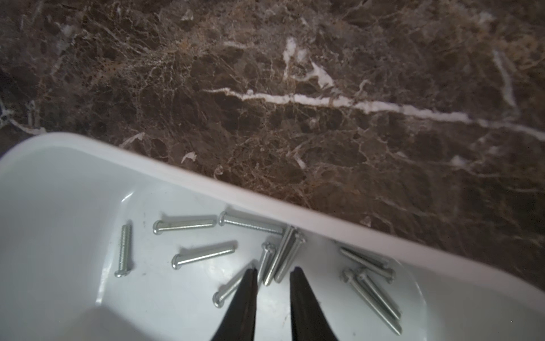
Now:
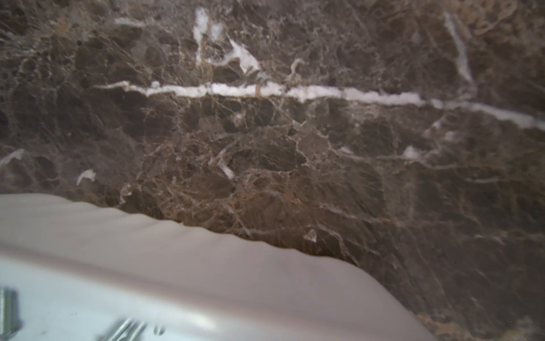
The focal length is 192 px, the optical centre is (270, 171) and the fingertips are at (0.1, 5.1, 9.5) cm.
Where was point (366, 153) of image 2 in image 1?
[418, 158]
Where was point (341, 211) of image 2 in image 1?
[394, 204]
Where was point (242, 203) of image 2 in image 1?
[310, 189]
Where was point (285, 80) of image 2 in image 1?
[353, 95]
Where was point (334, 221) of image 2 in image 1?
[387, 211]
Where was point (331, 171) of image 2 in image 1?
[387, 170]
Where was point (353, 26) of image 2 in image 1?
[413, 57]
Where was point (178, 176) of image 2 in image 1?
[261, 163]
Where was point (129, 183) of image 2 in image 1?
[222, 165]
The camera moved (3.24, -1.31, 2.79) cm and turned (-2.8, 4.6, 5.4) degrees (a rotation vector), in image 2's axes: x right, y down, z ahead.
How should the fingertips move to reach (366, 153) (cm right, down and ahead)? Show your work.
Match in image 1: (418, 158)
Lens distortion: small
Corrected for the turn = (418, 158) rotated by (2.8, -4.6, -5.4) degrees = (393, 137)
Parallax in x = 393 − 366 = 27 px
Pixels from centre = 393 − 270 = 123 px
Depth = (focal length × move right − pixels from centre × move ahead) / parallax = (192 × 3.24 − 123 × 2.79) / 27 = (622.08 − 343.17) / 27 = 278.91 / 27 = 10.3 cm
Right of the camera = (x − centre x) × depth / focal length = (366 − 270) × 10.3 / 192 = 5.2 cm
Down from the camera = (y − centre y) × depth / focal length = (153 − 171) × 10.3 / 192 = -1.0 cm
Offset = (right, down, depth) − fingertips = (5.2, -1.0, 10.3) − (0.1, 5.1, 9.5) = (5.1, -6.1, 0.8) cm
Would the fingertips close on that exact spot? no
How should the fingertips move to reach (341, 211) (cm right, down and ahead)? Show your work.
Match in image 1: (394, 204)
Lens distortion: small
Corrected for the turn = (394, 204) rotated by (2.8, -4.6, -5.4) degrees = (375, 183)
Parallax in x = 375 − 341 = 34 px
Pixels from centre = 375 − 270 = 105 px
Depth = (focal length × move right − pixels from centre × move ahead) / parallax = (192 × 3.24 − 105 × 2.79) / 34 = (622.08 − 292.95) / 34 = 329.13 / 34 = 9.7 cm
Right of the camera = (x − centre x) × depth / focal length = (341 − 270) × 9.7 / 192 = 3.6 cm
Down from the camera = (y − centre y) × depth / focal length = (211 − 171) × 9.7 / 192 = 2.0 cm
Offset = (right, down, depth) − fingertips = (3.6, 2.0, 9.7) − (0.1, 5.1, 9.5) = (3.5, -3.1, 0.2) cm
Would the fingertips close on that exact spot? no
